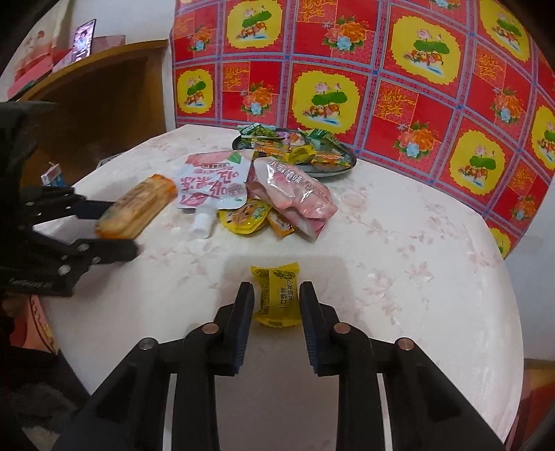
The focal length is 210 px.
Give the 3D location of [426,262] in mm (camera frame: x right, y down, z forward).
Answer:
(138, 28, 164)

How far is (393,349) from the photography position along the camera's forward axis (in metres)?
0.066

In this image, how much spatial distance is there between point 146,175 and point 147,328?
21.1cm

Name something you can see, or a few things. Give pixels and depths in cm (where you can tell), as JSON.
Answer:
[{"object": "wooden cabinet", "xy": [104, 104]}, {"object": "long orange cracker pack", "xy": [138, 208], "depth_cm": 15.8}, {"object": "dark plate", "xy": [346, 169], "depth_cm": 23.6}, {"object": "small yellow snack packet", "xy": [277, 294], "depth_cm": 11.8}]

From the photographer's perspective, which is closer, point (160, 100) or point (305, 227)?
point (305, 227)

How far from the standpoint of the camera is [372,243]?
0.583ft

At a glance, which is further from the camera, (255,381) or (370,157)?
(370,157)

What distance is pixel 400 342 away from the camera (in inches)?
2.55

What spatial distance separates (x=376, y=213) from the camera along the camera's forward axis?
0.700 feet

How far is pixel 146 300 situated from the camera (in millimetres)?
119

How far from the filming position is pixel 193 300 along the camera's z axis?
0.412ft

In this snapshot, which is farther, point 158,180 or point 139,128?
point 139,128

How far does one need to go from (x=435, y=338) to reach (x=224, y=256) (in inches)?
6.75

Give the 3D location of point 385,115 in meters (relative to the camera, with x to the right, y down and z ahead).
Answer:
(0.170, -0.187, 0.271)

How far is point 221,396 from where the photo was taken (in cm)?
8.5

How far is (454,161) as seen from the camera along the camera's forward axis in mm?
252

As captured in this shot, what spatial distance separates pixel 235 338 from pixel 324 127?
0.354 metres

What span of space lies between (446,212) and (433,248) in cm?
10.2
